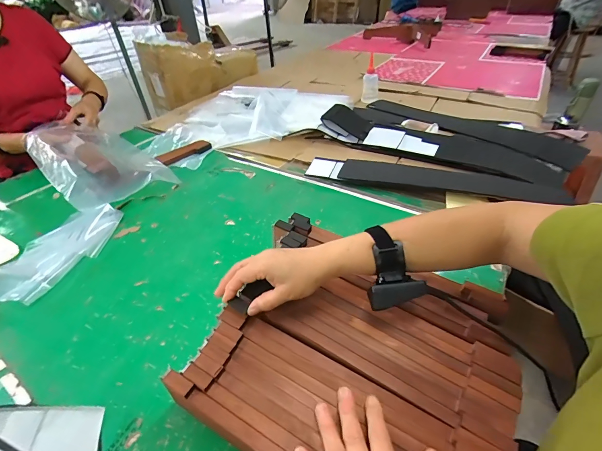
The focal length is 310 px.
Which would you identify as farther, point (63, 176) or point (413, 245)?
point (63, 176)

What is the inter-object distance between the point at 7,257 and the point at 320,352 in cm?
67.0

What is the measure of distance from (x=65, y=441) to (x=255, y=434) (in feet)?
0.656

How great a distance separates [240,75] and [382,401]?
5.284ft

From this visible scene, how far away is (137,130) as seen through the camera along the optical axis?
43.97 inches

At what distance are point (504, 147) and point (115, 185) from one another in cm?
101.9

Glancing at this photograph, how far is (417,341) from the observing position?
1.331ft

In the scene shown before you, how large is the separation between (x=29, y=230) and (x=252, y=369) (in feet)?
2.142

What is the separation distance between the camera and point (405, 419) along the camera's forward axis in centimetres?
33.4

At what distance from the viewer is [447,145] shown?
2.776 ft

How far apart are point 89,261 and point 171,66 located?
0.984m

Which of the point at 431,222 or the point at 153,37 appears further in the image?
the point at 153,37

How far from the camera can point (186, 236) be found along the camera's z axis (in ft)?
2.139

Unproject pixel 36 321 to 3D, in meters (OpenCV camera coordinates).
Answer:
(-0.436, 0.158, 0.514)

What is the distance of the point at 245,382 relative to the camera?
0.358 metres

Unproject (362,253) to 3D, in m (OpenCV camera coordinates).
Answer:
(0.076, 0.034, 0.386)

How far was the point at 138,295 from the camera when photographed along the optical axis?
0.548m

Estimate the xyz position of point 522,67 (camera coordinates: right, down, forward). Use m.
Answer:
(1.023, -0.730, 1.439)

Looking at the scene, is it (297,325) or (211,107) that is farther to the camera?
(211,107)

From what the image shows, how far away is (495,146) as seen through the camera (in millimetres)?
849

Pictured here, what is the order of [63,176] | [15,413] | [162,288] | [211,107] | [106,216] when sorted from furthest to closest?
1. [211,107]
2. [63,176]
3. [106,216]
4. [162,288]
5. [15,413]

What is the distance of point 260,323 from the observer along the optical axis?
416 millimetres

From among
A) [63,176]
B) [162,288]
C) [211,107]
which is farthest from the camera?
[211,107]
